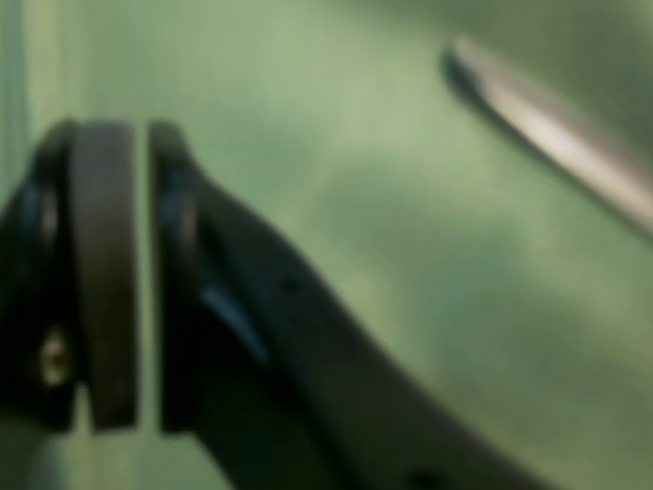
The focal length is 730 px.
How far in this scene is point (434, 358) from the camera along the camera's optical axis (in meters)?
0.176

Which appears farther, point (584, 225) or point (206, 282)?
point (584, 225)

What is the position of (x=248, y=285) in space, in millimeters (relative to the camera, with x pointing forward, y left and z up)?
(82, 9, -5)

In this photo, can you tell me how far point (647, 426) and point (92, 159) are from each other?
142mm

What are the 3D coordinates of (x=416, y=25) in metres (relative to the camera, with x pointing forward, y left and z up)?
(0.195, -0.021, 0.055)

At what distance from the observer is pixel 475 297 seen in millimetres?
182

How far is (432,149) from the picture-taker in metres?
0.189

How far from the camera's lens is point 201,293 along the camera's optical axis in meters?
0.086

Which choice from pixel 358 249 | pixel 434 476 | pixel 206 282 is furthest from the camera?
pixel 358 249

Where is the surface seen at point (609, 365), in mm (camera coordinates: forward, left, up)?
(185, -61, -27)

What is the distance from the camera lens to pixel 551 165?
0.194 meters

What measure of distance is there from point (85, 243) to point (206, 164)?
0.278 ft

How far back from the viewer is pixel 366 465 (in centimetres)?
6.3

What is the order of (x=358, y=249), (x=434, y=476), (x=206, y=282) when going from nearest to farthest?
(x=434, y=476), (x=206, y=282), (x=358, y=249)

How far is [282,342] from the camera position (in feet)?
0.244

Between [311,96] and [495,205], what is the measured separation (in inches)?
1.99

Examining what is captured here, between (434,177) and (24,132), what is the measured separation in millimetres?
99

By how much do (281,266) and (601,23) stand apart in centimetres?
14.9

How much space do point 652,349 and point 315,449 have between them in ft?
0.462

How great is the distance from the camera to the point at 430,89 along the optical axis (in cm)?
19.3

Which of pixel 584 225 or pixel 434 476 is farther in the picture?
pixel 584 225

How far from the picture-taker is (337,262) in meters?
0.176
